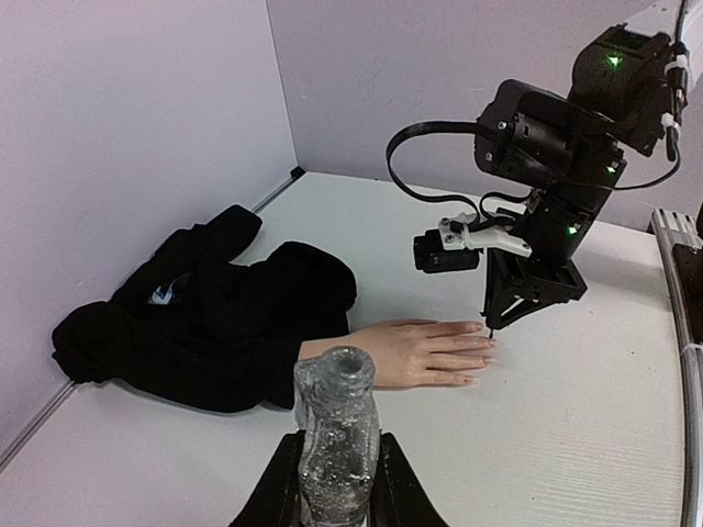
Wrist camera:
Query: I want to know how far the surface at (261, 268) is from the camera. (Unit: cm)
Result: 49 centimetres.
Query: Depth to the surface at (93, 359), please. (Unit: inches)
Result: 14 inches.
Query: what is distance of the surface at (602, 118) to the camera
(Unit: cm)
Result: 21 centimetres.
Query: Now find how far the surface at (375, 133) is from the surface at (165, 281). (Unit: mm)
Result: 470 millimetres.
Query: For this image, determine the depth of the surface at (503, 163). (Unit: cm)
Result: 22 centimetres.
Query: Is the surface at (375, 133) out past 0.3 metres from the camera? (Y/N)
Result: Y.
